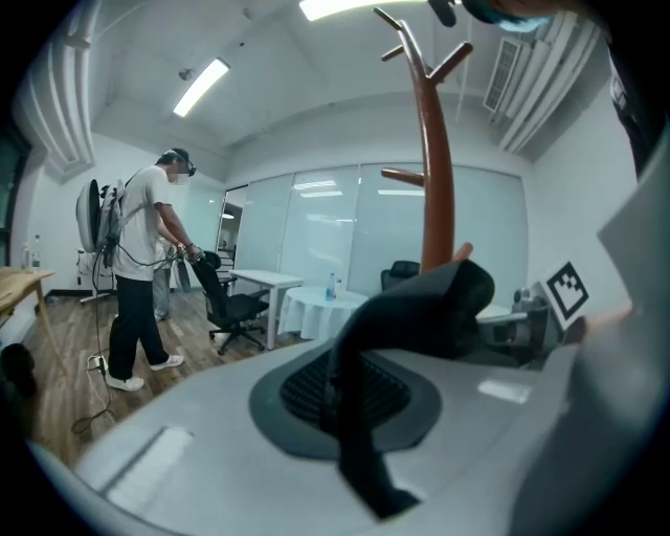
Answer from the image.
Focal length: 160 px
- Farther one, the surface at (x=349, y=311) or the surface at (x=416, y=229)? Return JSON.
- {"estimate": "surface at (x=416, y=229)"}
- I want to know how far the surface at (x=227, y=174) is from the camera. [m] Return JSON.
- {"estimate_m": 3.11}
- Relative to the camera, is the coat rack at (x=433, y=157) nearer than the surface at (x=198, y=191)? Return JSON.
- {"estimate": true}
